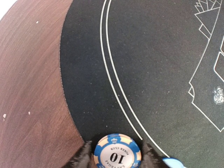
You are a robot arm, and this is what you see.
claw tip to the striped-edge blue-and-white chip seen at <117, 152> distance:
9 mm.
